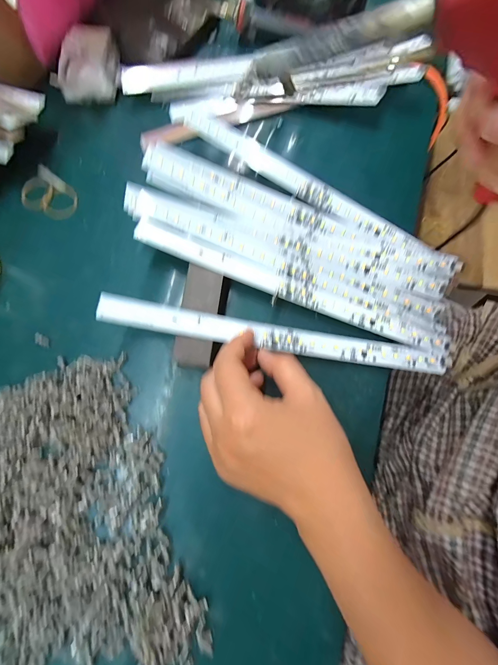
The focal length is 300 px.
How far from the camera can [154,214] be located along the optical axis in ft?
0.840

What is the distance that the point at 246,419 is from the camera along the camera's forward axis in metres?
0.176

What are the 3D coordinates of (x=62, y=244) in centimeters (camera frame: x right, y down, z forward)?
(-18.3, -8.6, 29.2)

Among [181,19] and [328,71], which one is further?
[181,19]

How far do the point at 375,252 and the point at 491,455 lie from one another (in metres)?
0.191

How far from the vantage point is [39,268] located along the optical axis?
286mm

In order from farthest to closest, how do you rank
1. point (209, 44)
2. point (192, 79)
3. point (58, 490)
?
point (209, 44), point (192, 79), point (58, 490)

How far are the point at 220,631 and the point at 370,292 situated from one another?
279 mm

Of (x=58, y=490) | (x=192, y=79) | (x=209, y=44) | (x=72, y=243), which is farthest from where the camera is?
(x=209, y=44)

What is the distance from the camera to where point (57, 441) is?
0.757 feet

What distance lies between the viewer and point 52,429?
0.763 feet

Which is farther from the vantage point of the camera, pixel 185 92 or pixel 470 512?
pixel 185 92

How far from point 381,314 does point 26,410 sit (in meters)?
0.300

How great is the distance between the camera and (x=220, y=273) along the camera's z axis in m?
0.260

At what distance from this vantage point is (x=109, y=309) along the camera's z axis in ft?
0.764

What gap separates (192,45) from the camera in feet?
1.148

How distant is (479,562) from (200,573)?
0.739 ft

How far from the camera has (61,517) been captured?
0.722 feet

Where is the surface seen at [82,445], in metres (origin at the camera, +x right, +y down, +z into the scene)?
(-0.129, 0.087, 0.231)

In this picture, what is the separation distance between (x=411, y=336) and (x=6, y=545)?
34.8 centimetres

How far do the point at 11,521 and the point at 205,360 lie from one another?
18.1 cm

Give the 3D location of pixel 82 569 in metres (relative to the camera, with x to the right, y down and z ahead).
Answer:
(-0.119, 0.168, 0.213)

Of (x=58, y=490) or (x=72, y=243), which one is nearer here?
(x=58, y=490)
